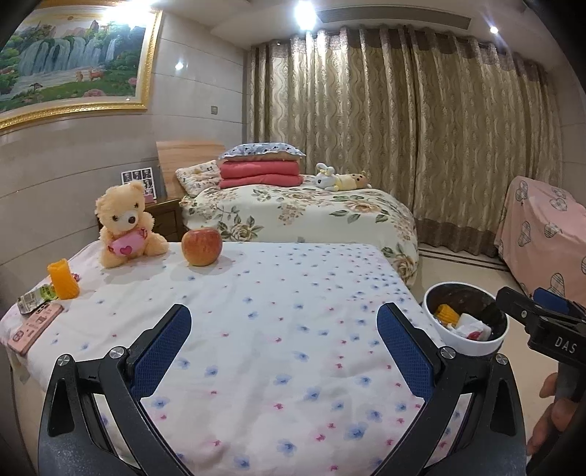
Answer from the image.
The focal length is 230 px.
Of the two, the surface at (459, 336) and the surface at (158, 126), the one nearest the camera is the surface at (459, 336).
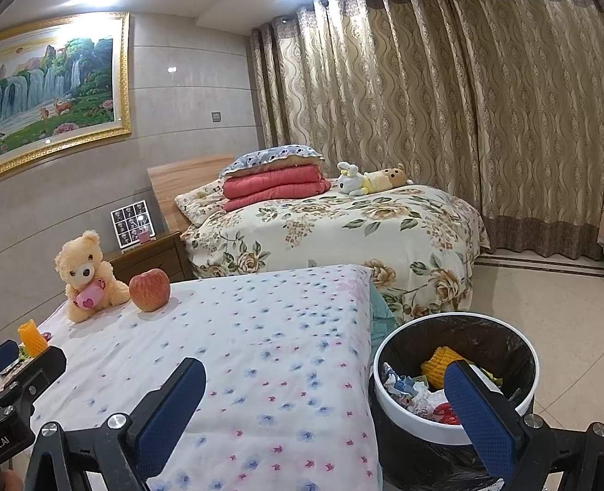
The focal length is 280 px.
Of the two, the surface at (505, 87) and the surface at (265, 96), the one nearest the camera is the surface at (505, 87).
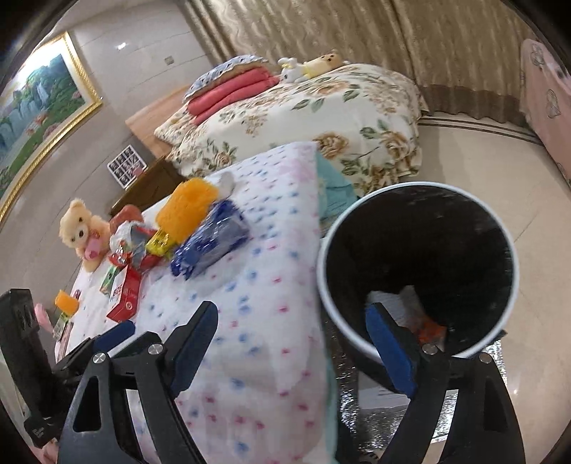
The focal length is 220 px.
Of the two, the surface at (227, 80) and the surface at (381, 356), the one nearest the camera is the surface at (381, 356).
